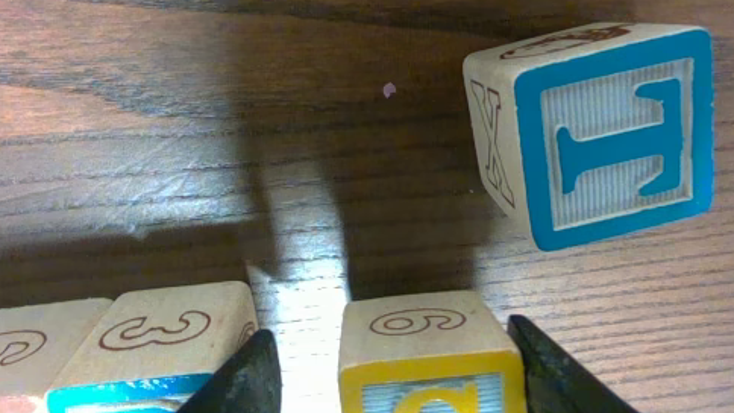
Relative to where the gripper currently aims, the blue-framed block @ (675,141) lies 1.8 inches to the right and 1.8 inches up.
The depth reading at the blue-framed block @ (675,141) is 2.9 inches.
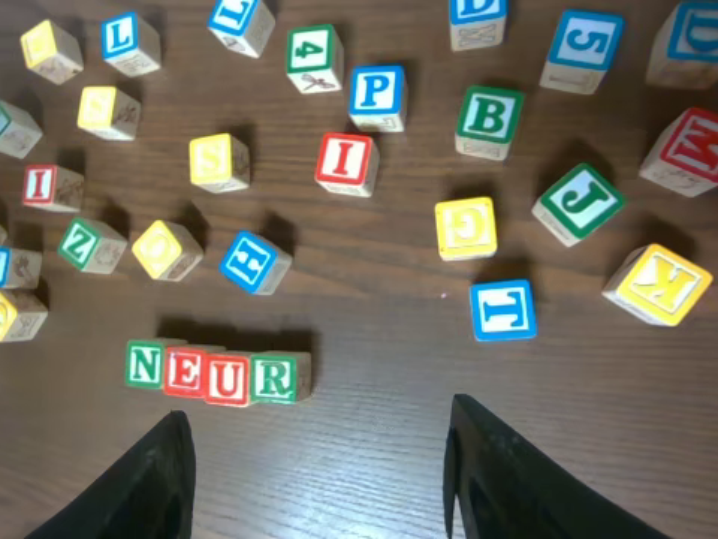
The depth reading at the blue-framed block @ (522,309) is 9.9 inches.
